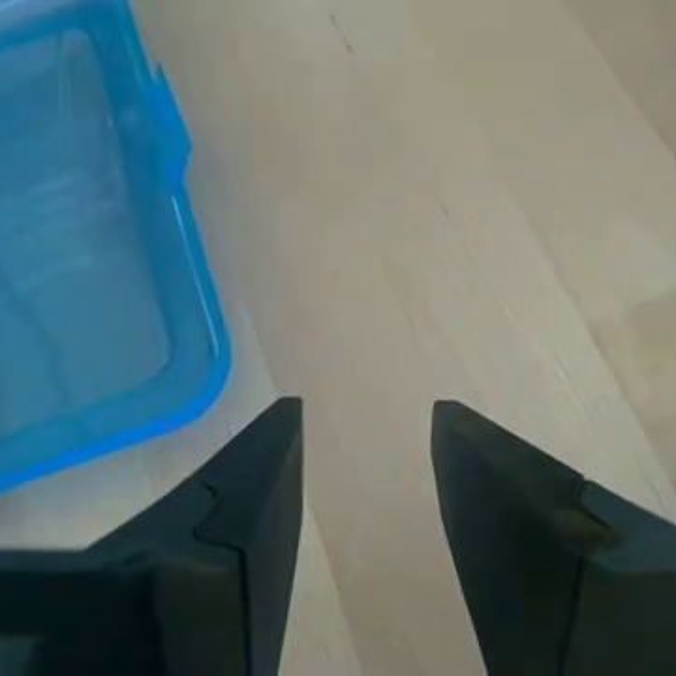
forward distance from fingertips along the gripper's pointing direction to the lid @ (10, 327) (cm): 11.8
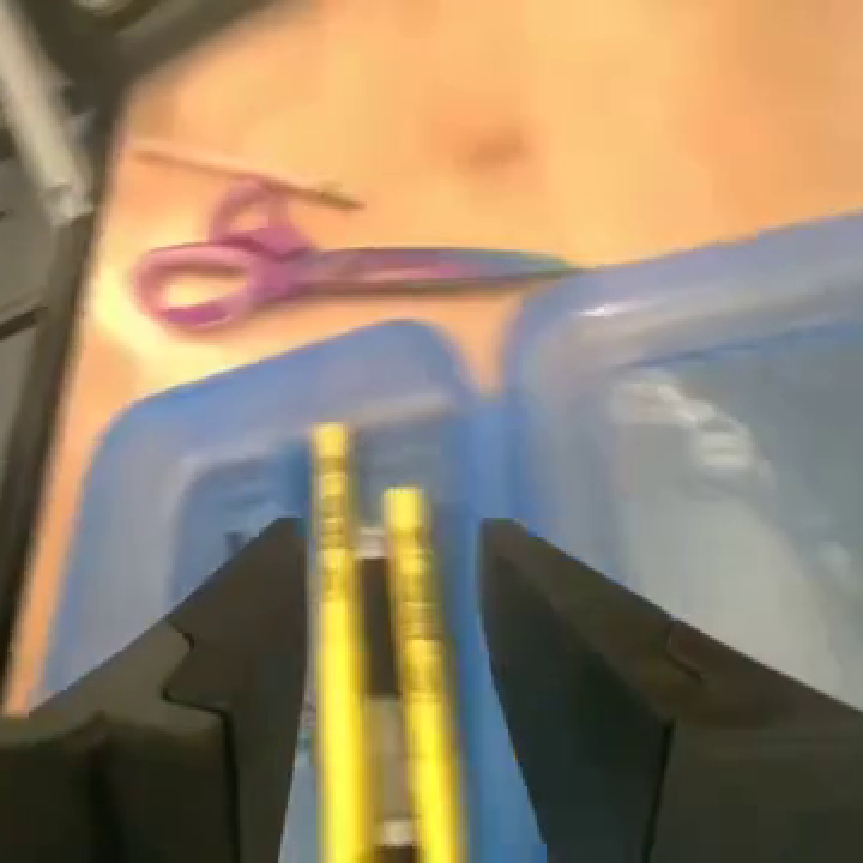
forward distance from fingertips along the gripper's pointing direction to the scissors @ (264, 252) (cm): 23.2
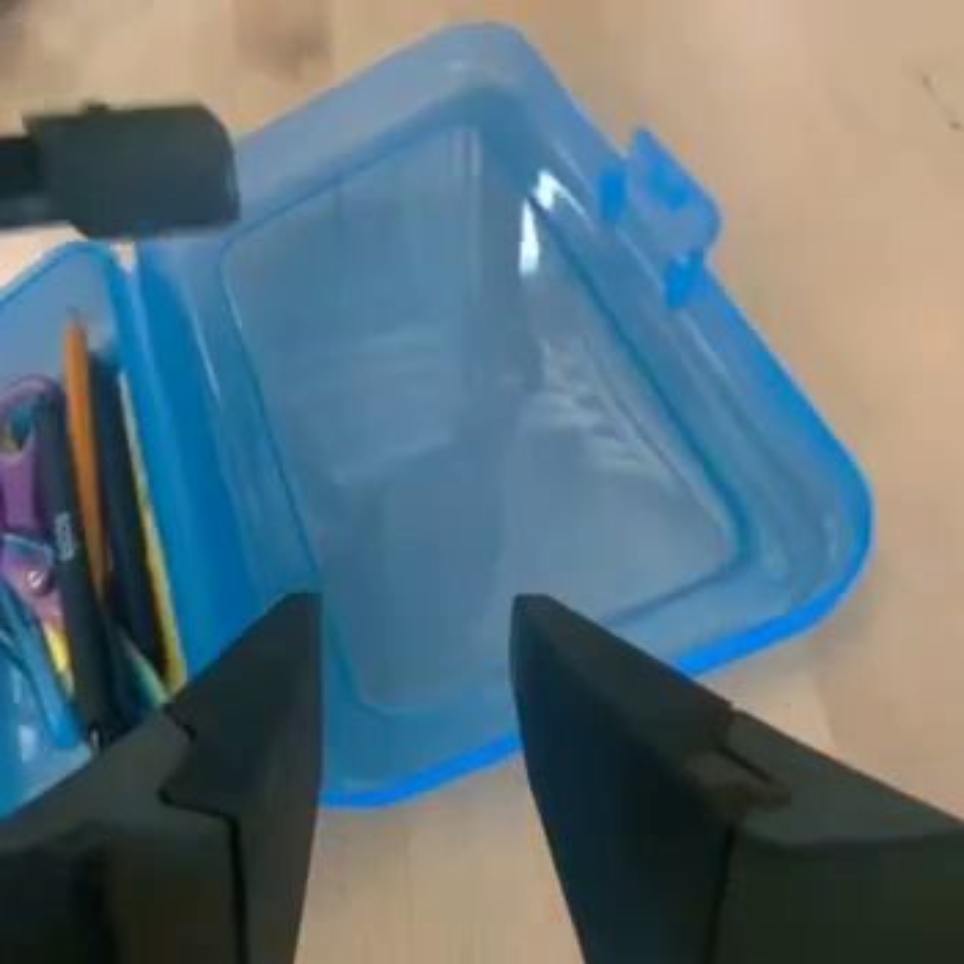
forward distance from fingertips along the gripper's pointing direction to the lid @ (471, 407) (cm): 14.5
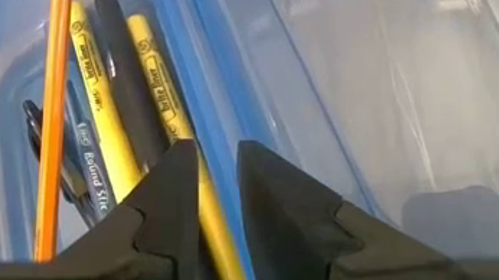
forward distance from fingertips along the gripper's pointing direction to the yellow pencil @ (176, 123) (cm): 5.1
